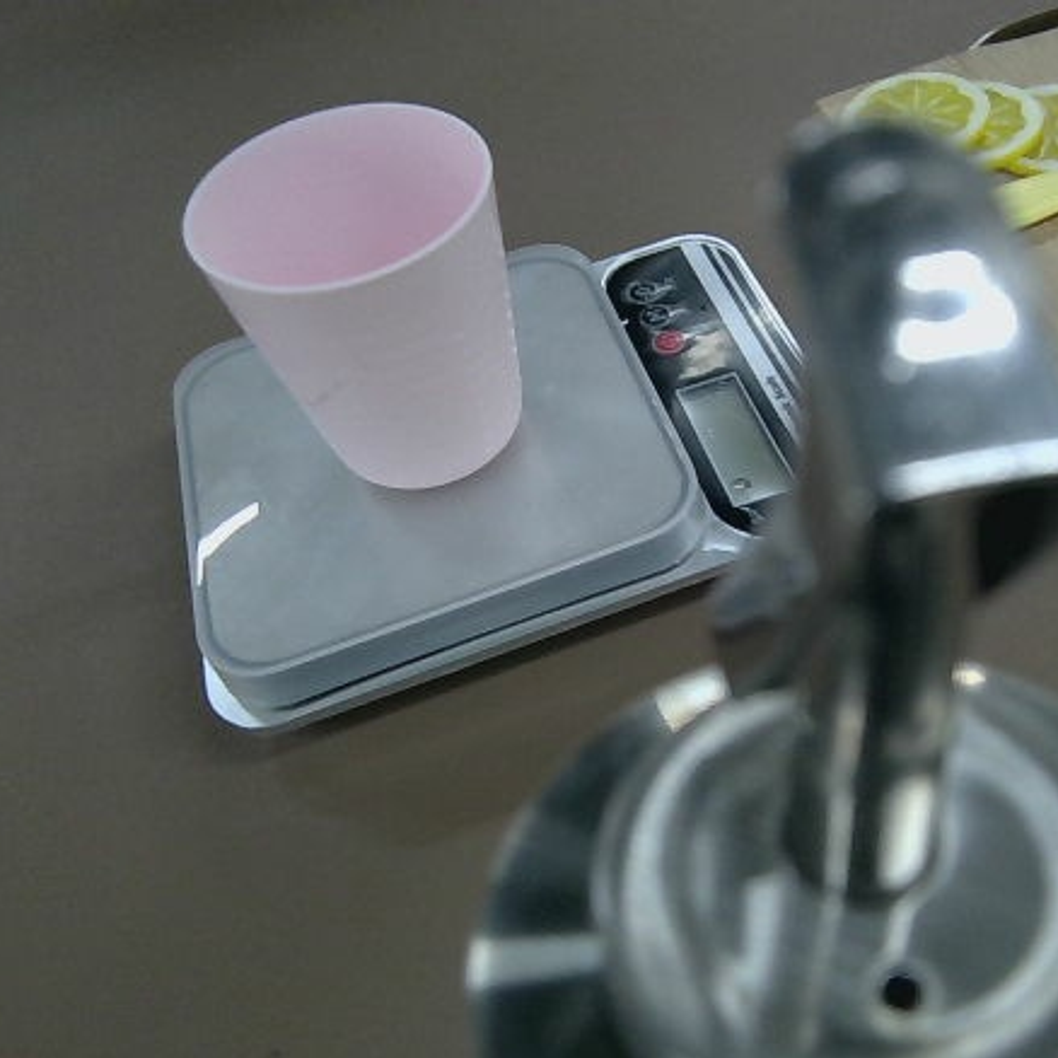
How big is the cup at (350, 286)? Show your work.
True size ≈ 9.9 cm
Edge pixels: (324, 112), (380, 484)
Size in pixels = √((380 - 324)² + (484 - 112)²) = 376 px
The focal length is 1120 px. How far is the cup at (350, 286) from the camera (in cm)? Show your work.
Depth = focal length · true size / size in pixels = 1120 · 9.9 / 376 = 29.5 cm
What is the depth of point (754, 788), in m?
0.129
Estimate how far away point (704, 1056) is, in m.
0.117
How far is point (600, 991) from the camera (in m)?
0.126
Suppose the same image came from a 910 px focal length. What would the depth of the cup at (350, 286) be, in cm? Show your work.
Depth = focal length · true size / size in pixels = 910 · 9.9 / 376 = 24.0 cm
